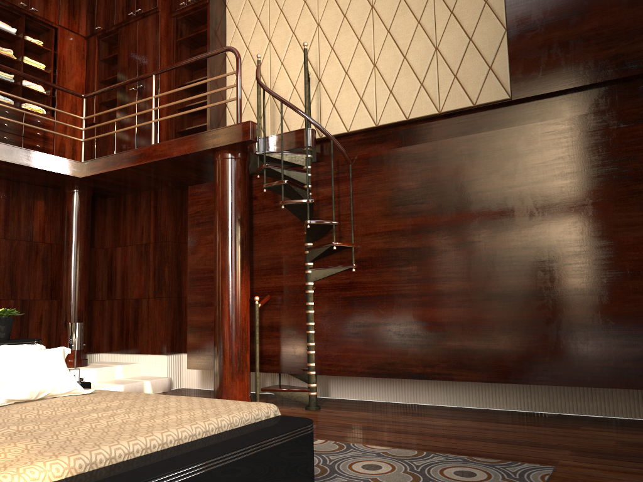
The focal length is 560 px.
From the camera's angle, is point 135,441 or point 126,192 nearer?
point 135,441

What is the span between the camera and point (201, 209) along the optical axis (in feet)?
17.8

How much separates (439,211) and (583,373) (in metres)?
1.46

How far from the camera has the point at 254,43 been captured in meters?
6.01

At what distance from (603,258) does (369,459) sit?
197 cm

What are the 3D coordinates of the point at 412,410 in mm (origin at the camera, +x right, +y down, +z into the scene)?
(723, 1348, 4435)

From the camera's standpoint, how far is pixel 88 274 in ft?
19.6

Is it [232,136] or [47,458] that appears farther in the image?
[232,136]

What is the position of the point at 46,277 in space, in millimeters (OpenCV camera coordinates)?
(-2943, 386, 5953)

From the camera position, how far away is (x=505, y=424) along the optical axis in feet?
12.5

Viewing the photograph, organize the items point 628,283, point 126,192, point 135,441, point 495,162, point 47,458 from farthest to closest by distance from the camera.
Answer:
point 126,192 → point 495,162 → point 628,283 → point 135,441 → point 47,458

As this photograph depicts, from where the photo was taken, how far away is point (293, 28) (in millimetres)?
5760

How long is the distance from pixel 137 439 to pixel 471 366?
2647 mm

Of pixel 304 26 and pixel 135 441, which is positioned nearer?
pixel 135 441

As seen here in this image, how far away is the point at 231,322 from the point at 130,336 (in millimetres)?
2124

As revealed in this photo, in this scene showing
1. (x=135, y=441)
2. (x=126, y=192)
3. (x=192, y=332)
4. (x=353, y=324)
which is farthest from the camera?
(x=126, y=192)

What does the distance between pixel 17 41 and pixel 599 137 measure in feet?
19.7

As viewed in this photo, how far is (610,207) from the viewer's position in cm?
358

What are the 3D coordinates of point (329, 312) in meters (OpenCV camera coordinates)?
(0.07, 0.59, 4.57)

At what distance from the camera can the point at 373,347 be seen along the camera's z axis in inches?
171

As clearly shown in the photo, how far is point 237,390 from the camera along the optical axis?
181 inches

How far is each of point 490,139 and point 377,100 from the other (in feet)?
4.80

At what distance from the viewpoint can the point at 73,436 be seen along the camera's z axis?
196 centimetres
